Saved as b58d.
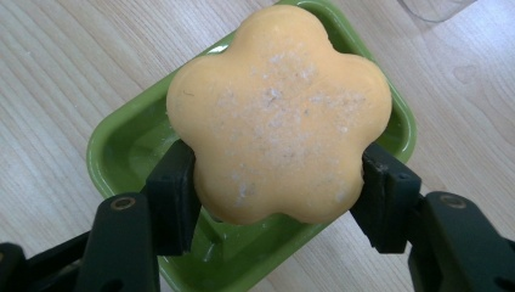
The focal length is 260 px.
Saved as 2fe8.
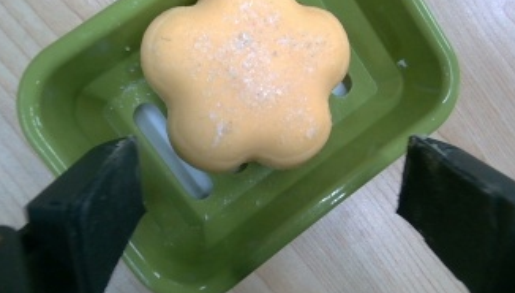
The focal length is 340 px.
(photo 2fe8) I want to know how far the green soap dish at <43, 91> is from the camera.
Maybe 9.5 centimetres.
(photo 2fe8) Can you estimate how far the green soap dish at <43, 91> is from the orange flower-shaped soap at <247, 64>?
It's about 6.0 centimetres.
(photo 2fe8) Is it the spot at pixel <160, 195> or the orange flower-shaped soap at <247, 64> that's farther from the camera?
The spot at pixel <160, 195>.
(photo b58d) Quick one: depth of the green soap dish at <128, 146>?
About 11.7 centimetres from the camera.
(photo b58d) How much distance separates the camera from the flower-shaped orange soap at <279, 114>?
Depth: 6.8 centimetres.
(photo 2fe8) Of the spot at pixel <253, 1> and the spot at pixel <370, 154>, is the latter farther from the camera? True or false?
True.
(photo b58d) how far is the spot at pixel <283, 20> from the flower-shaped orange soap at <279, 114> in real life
Around 2.4 centimetres, point to point.
